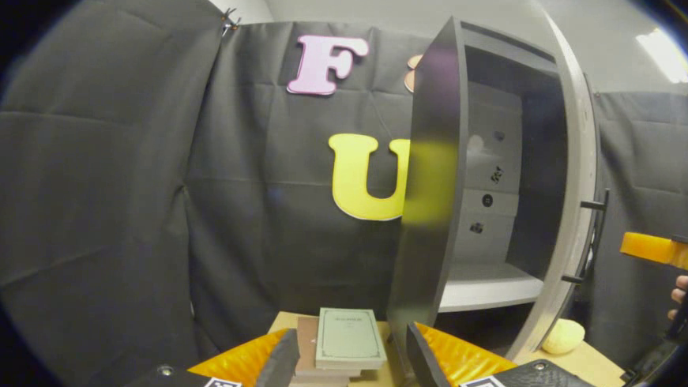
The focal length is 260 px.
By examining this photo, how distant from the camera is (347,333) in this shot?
62.4 centimetres

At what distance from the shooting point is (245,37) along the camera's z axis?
891 millimetres

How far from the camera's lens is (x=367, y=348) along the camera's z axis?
0.55 m

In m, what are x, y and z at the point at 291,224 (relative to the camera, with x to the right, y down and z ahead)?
(-0.187, 0.124, 0.868)

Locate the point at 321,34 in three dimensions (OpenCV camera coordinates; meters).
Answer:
(-0.106, -0.817, 0.923)

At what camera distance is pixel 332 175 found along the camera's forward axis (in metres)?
0.89

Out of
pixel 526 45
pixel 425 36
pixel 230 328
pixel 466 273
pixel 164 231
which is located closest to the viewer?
pixel 526 45

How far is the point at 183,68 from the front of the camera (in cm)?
71.1

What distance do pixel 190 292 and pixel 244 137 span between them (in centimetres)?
73.9

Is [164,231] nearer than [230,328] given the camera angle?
Yes

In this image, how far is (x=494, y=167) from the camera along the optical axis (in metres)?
0.69

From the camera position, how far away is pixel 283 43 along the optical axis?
889 mm

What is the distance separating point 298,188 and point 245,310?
0.59 metres

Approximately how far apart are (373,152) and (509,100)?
1.807 ft

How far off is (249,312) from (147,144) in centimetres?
79.9

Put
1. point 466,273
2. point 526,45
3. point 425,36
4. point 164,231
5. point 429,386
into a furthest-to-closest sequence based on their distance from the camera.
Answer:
point 425,36 > point 164,231 > point 466,273 > point 526,45 > point 429,386

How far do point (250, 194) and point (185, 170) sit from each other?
0.29m

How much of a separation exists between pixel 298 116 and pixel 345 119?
0.17 m

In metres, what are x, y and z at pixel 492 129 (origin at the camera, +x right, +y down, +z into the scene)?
(0.478, -0.243, 0.692)

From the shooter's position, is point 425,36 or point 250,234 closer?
point 250,234

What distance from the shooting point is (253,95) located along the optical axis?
882mm

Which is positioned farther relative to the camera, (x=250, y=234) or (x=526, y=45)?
(x=250, y=234)

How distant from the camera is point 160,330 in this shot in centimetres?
59.0
